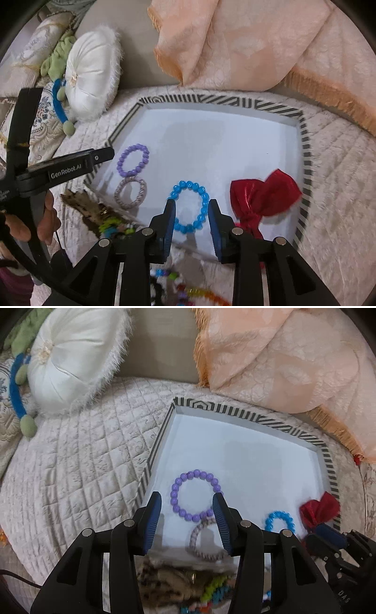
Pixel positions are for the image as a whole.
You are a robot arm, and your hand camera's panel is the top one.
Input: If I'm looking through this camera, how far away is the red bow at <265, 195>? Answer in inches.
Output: ~5 in.
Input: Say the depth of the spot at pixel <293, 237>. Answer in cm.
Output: ~11 cm.
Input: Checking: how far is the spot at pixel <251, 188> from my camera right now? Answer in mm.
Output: ~151 mm.
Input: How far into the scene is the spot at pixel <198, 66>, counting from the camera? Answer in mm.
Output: ~278 mm.
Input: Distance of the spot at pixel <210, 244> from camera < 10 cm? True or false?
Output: False.
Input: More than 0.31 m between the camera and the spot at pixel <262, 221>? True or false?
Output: False.
